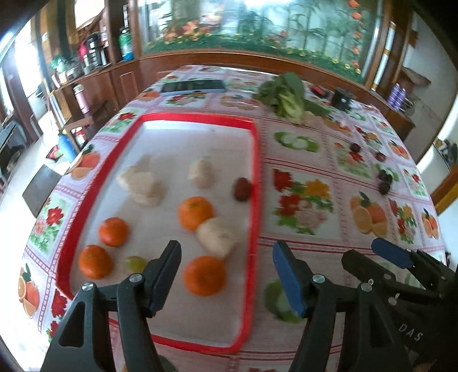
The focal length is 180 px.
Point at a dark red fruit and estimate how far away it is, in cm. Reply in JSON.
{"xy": [242, 189], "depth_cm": 19.8}
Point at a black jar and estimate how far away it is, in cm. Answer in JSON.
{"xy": [342, 99], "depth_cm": 37.5}
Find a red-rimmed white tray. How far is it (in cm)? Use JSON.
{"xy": [229, 152], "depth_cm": 25.1}
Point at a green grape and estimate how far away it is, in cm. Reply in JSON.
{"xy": [135, 263], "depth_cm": 13.7}
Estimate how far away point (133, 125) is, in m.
0.248
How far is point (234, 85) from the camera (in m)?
0.412
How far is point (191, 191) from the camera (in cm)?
21.0
